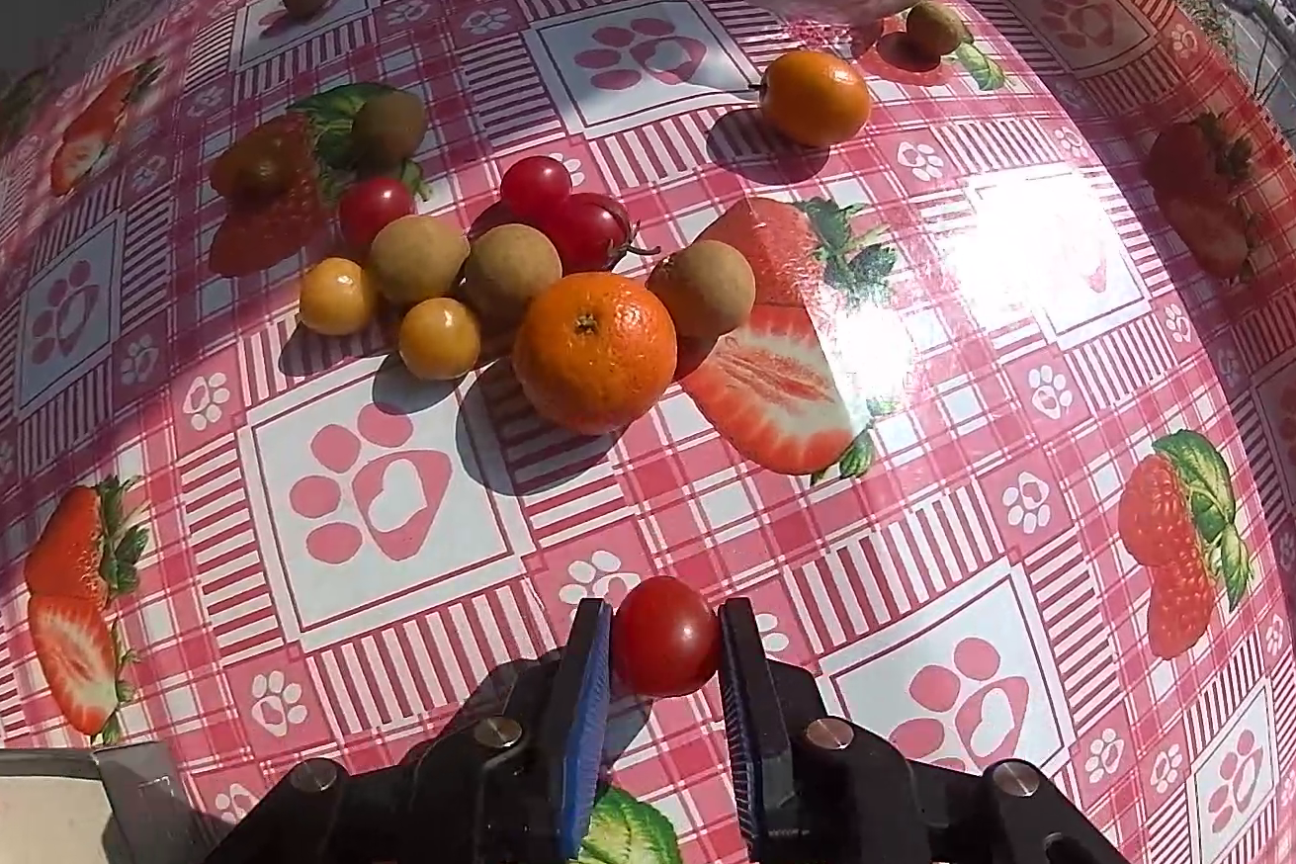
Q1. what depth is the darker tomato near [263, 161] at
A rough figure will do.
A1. 0.15 m.

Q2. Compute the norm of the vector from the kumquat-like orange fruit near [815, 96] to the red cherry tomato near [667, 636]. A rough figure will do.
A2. 0.16 m.

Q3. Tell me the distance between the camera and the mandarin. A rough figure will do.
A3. 0.13 m.

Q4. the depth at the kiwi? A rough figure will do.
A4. 0.15 m.

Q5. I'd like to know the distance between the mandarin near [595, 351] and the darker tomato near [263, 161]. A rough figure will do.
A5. 0.14 m.

